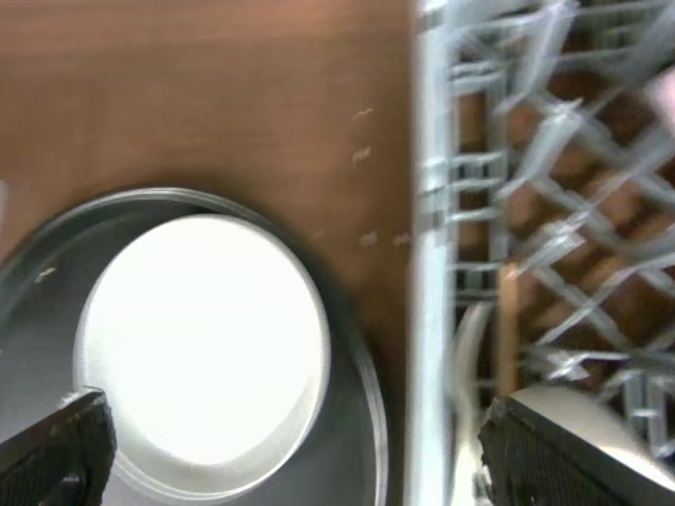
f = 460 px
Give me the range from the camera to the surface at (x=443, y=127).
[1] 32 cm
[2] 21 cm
2
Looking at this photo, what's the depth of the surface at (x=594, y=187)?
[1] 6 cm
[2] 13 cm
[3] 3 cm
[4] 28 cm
4
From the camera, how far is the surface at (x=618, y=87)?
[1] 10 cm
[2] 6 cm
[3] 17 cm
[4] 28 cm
4
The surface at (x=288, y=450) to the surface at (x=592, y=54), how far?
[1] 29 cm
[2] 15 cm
1
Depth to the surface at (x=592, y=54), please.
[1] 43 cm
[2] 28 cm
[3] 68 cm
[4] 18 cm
2
